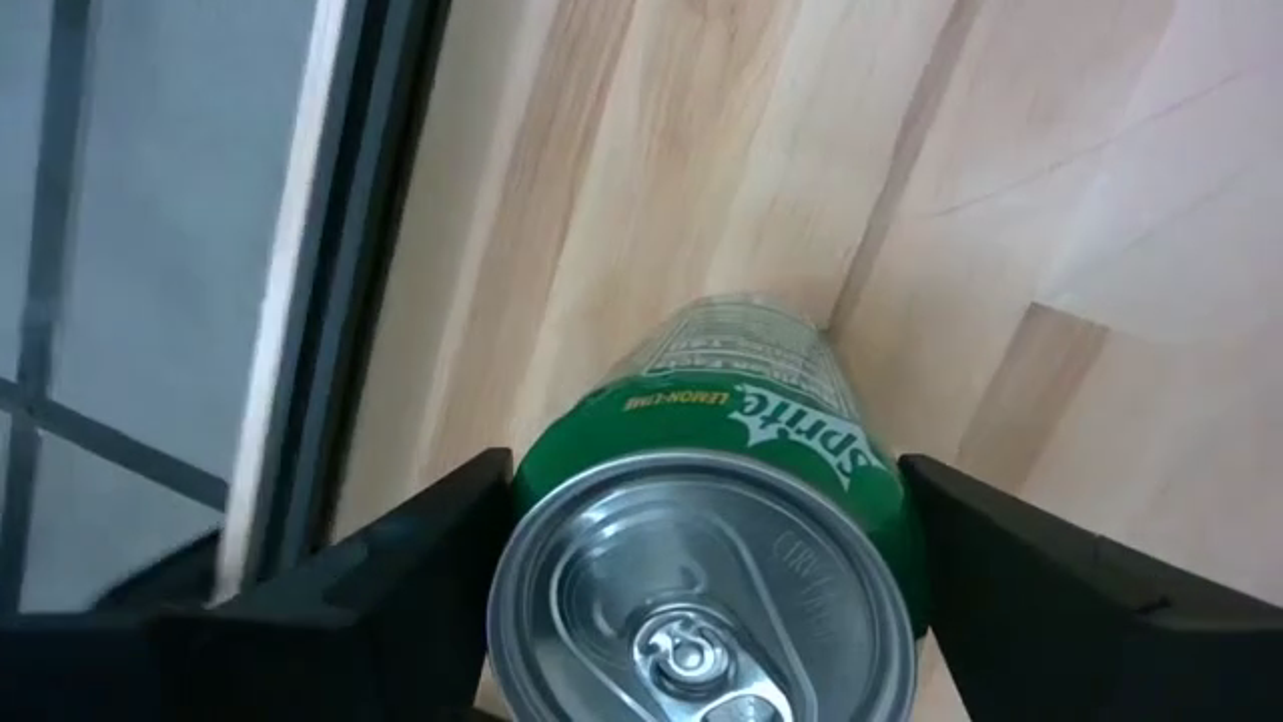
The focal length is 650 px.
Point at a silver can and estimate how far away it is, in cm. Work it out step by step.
Position in the image: (696, 602)
Endpoints: (494, 585), (895, 585)
Size in the image = 895 - 494 = 401 px
True size ≈ 4.7 cm
Depth = focal length · true size / size in the image = 650 · 4.7 / 401 = 7.6 cm
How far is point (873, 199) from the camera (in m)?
0.18
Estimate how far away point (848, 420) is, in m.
0.09
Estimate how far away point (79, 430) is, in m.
1.25
